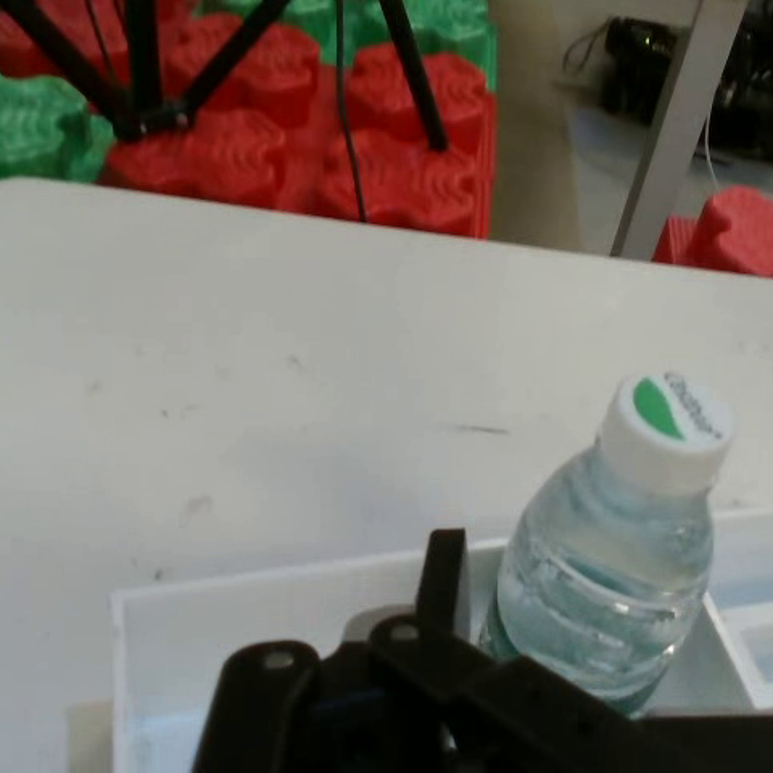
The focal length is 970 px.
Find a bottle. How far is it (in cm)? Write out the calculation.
Position in the image: (603, 578)
Edge pixels: (537, 495), (709, 568)
Span in the image = √((709 - 537)² + (568 - 495)²) = 187 px
Real span ≈ 5.2 cm
Distance from the camera = focal length · real span / span in the image = 970 · 5.2 / 187 = 27.0 cm
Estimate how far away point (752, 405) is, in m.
0.543
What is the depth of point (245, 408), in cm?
47.7
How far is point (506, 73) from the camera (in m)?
1.954
